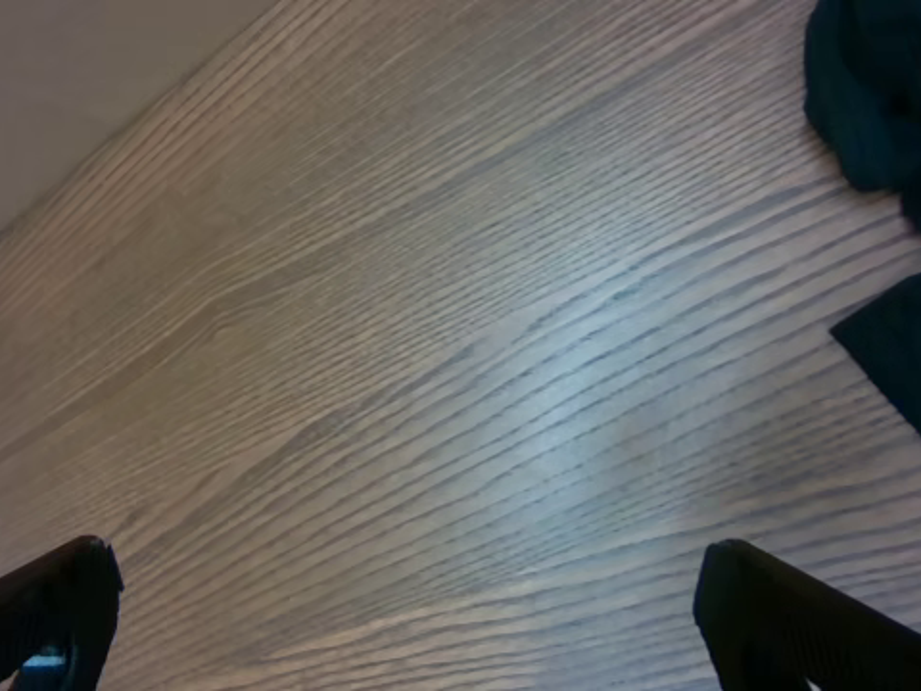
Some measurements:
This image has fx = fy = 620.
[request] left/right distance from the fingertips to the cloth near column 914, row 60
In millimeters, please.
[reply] 199 mm right.
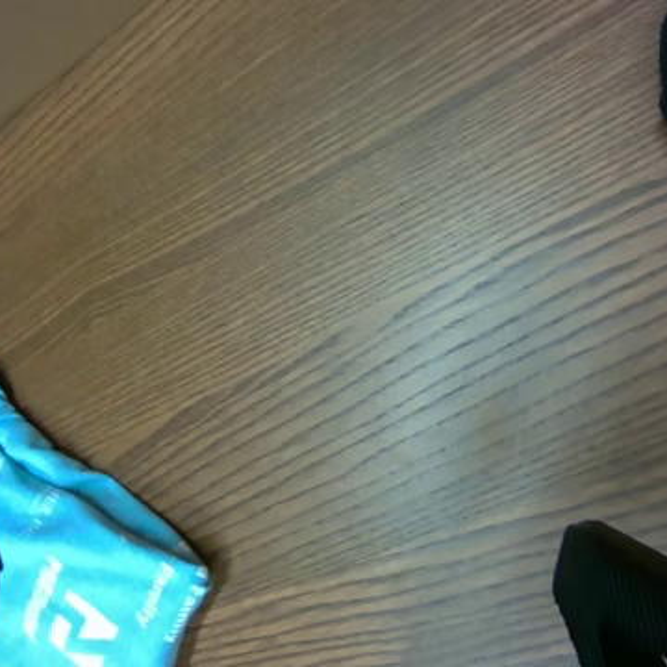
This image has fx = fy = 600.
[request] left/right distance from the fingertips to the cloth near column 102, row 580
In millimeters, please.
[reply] 108 mm left.
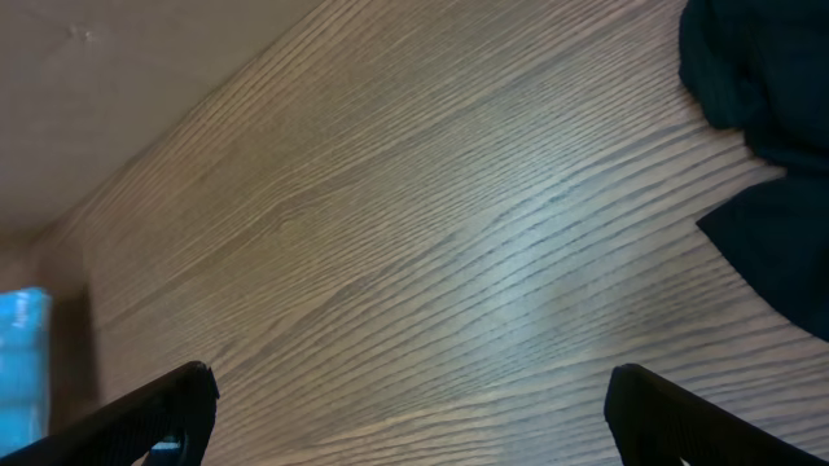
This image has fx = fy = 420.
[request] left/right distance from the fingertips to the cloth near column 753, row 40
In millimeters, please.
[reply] 197 mm right.
